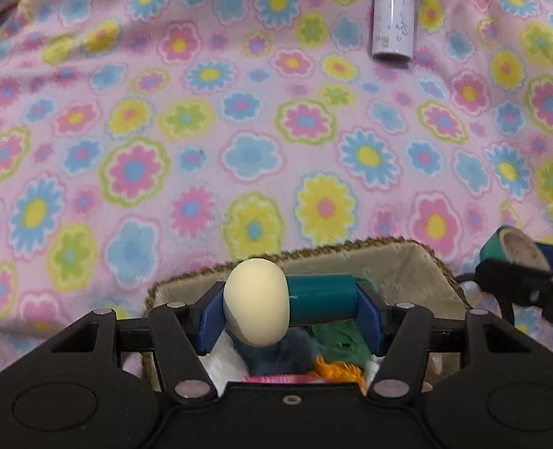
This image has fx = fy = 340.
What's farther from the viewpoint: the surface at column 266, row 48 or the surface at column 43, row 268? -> The surface at column 266, row 48.
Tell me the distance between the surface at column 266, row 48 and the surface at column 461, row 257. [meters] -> 0.371 meters.
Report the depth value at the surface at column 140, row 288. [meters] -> 0.244 meters.
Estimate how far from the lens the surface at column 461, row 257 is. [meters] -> 0.283 meters.
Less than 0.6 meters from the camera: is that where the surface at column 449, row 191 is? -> Yep.
